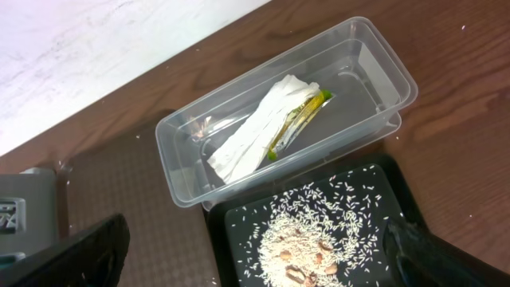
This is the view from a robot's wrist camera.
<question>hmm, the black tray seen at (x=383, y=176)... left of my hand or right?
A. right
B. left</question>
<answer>A</answer>
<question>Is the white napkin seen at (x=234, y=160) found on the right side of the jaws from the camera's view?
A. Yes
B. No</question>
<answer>B</answer>
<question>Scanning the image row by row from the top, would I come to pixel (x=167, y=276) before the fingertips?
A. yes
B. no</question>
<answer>B</answer>
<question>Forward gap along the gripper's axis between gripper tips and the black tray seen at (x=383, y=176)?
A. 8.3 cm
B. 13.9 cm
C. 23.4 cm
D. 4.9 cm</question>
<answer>C</answer>
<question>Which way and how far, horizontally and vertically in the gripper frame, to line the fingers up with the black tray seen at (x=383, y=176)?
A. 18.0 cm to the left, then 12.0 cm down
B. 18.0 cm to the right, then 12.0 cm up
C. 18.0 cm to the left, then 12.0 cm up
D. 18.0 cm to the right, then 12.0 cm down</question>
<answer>D</answer>
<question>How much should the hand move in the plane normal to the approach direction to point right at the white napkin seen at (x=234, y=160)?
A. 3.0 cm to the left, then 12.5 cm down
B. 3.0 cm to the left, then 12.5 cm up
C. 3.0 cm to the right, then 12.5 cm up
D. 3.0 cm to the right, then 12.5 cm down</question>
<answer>A</answer>
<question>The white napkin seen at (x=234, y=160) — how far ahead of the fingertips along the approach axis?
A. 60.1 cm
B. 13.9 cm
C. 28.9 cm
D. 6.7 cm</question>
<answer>C</answer>
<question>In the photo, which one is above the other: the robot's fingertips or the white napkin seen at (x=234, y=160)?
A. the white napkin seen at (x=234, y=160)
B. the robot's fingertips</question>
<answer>A</answer>
